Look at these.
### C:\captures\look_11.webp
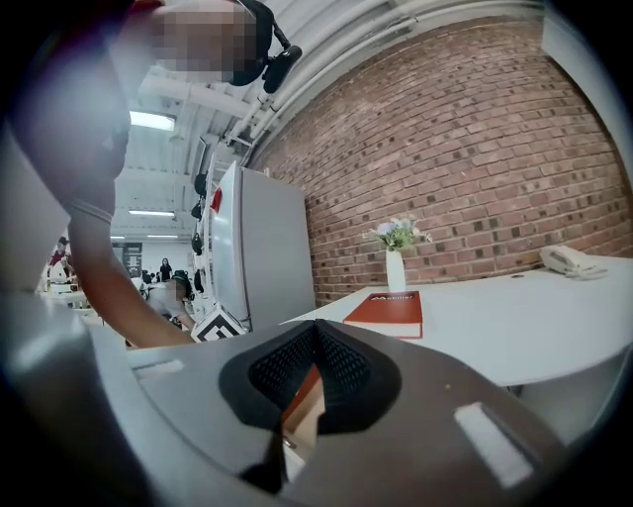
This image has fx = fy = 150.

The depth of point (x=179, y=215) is 3865 mm.
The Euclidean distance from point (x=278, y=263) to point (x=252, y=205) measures 358 mm.
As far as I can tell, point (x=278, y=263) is 854 mm from the camera.
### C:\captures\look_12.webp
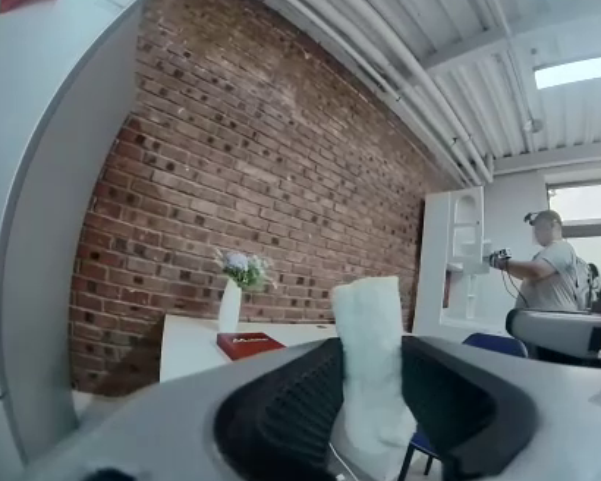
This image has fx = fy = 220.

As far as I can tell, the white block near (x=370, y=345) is 98 mm from the camera.
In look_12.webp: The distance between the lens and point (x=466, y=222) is 1453 mm.
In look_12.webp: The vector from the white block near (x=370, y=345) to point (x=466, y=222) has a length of 1888 mm.
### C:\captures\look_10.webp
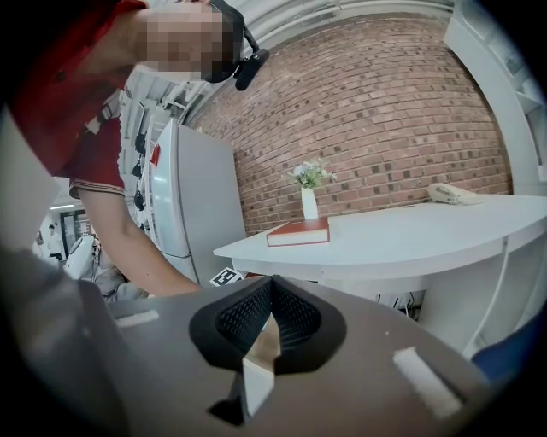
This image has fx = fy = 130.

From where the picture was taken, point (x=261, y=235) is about 570 mm away.
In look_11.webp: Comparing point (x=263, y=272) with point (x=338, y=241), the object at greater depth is point (x=338, y=241).
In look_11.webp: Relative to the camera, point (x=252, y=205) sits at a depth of 765 mm.
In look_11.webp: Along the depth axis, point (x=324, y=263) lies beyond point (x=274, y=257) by 240 mm.
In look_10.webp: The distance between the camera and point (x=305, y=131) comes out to 777 mm.
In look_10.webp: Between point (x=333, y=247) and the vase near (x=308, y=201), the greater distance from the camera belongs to the vase near (x=308, y=201).
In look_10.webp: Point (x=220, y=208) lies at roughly 873 mm from the camera.
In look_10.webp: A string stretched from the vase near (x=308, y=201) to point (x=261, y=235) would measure 300 mm.
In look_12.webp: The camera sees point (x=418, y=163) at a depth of 1890 mm.
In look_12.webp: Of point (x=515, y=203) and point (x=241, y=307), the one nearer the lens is point (x=241, y=307).
